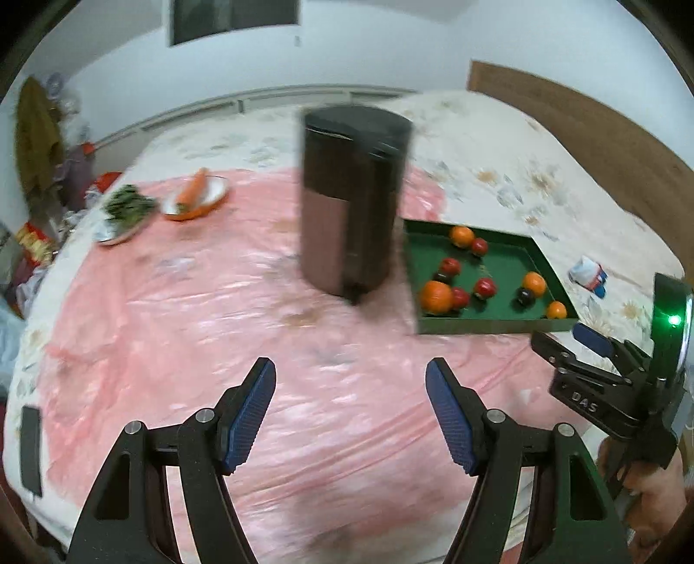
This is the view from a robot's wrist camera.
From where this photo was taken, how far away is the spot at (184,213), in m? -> 0.457
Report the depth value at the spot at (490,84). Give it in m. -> 1.104
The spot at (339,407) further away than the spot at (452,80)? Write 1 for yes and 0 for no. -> 0
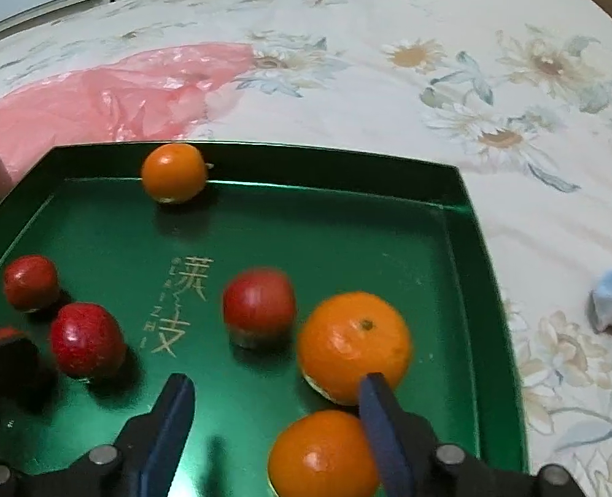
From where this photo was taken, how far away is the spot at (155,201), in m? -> 0.235
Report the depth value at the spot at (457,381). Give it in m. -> 0.156
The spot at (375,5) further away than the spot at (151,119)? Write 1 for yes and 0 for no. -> 1
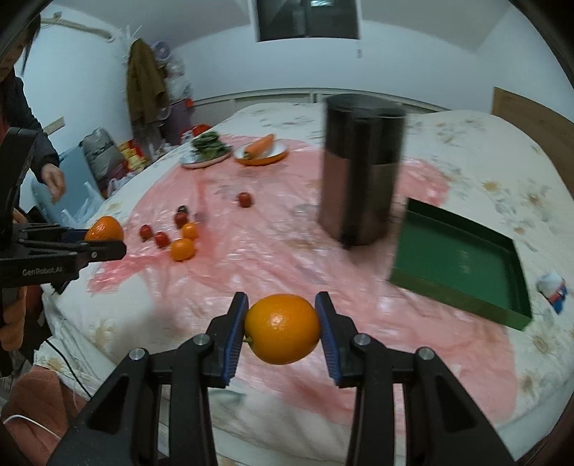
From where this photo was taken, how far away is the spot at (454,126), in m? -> 0.712
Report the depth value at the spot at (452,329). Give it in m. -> 0.208
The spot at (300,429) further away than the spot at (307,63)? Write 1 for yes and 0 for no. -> 0
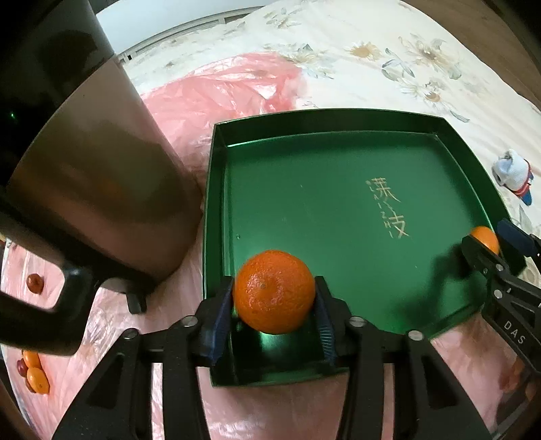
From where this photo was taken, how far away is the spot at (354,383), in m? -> 0.046
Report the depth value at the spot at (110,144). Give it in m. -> 0.076
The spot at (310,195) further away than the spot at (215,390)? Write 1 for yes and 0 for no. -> 1
